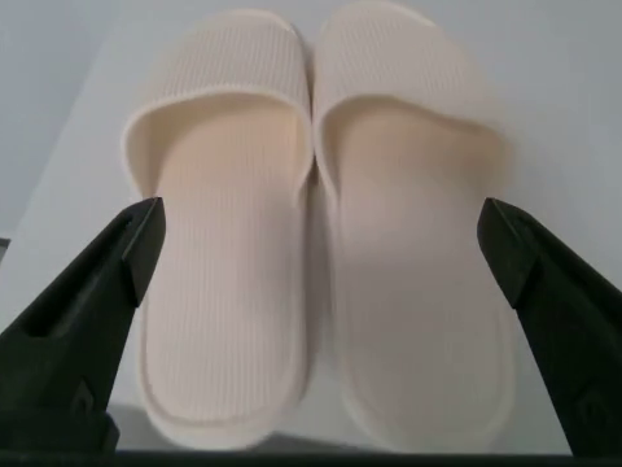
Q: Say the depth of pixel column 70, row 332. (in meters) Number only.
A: 0.073
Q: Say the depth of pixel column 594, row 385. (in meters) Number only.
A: 0.079
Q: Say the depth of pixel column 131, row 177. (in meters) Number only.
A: 0.204
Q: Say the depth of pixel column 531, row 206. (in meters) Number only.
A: 0.212
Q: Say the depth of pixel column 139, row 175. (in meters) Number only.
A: 0.207
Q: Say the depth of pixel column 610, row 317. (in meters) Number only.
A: 0.084
